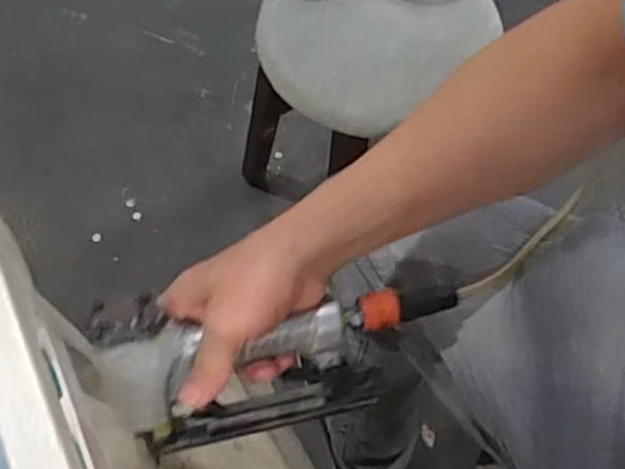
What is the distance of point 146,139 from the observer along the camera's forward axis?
1165mm

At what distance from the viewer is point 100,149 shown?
1.135m

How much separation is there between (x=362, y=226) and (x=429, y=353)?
0.171m

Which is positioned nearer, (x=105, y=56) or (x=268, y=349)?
(x=268, y=349)

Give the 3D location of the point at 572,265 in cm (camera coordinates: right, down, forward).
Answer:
(18.9, 2.2, 48.6)

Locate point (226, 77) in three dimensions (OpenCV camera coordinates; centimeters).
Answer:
(-15.7, -28.6, 119.9)

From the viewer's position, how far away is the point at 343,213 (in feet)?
1.389

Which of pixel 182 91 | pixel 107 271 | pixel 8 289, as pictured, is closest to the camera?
pixel 8 289

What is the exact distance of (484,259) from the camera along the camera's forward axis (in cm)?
53.7

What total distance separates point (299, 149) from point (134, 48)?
15.36 inches

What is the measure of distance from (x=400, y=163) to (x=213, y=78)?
0.847 meters

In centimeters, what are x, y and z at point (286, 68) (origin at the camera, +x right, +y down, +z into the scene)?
(-2.8, -17.8, 70.3)

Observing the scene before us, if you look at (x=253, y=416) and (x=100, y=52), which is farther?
(x=100, y=52)

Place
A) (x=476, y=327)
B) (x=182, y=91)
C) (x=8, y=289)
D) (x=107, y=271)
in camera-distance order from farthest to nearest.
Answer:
(x=182, y=91), (x=107, y=271), (x=476, y=327), (x=8, y=289)

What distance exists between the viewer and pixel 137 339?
42.9 cm

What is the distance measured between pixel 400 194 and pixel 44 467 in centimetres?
26.1

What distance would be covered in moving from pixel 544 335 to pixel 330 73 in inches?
14.30

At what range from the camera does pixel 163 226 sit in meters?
1.116

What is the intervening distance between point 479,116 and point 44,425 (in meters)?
0.312

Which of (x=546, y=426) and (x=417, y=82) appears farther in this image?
(x=417, y=82)

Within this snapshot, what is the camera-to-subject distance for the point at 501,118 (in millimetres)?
406

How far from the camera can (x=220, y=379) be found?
439mm

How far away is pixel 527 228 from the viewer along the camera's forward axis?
20.91 inches
